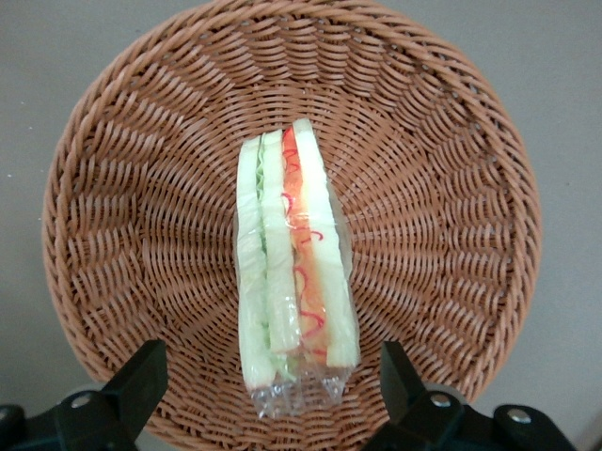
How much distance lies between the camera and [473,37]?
0.248 metres

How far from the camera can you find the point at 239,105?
24.1 centimetres

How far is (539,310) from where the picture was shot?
10.89 inches

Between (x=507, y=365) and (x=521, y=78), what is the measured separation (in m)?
0.213

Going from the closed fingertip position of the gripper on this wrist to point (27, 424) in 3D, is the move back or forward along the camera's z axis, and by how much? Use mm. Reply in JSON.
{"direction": "back", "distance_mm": 62}

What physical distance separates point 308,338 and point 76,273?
164mm

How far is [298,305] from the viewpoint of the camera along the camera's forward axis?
15.5 centimetres

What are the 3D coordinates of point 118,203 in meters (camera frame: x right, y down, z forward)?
(-0.123, -0.018, 0.242)

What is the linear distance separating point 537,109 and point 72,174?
0.306 metres

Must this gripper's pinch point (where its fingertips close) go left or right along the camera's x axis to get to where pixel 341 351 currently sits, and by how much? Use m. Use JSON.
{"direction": "right", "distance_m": 0.028}

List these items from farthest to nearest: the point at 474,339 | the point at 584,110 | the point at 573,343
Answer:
1. the point at 573,343
2. the point at 584,110
3. the point at 474,339

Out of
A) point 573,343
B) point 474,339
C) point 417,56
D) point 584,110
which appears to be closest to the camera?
point 417,56

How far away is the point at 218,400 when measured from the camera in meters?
0.256

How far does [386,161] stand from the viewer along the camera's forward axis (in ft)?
0.795

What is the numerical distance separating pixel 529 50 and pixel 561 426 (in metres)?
0.288

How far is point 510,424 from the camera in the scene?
9.3 cm

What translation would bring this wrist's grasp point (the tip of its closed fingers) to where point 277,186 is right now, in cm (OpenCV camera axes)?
(-0.2, -7.6, 3.1)

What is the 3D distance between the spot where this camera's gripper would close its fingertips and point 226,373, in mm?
127

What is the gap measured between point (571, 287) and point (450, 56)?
20.1 cm

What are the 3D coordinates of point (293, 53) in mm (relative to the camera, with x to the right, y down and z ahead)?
(-6, -107, 218)

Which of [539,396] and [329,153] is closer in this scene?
[329,153]

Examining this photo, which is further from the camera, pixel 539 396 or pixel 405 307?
pixel 539 396

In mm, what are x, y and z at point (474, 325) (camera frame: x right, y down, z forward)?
(109, 61, 231)

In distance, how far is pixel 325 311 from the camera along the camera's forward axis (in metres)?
0.154

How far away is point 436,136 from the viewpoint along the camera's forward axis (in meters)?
0.231

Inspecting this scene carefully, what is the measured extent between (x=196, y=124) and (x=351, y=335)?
17.3 centimetres

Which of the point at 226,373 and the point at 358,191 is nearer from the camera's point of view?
the point at 358,191
